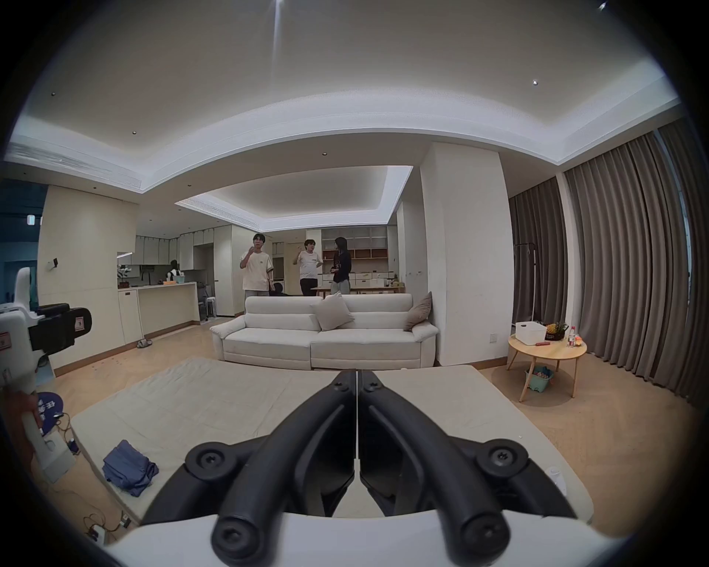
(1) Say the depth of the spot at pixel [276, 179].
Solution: Approximately 312.8 cm
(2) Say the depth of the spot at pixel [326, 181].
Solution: Approximately 343.0 cm
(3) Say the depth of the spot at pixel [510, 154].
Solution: Approximately 166.5 cm
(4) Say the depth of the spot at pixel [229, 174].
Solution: Approximately 212.3 cm
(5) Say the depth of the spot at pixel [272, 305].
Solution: Approximately 275.2 cm
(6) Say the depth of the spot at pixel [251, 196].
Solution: Approximately 373.4 cm
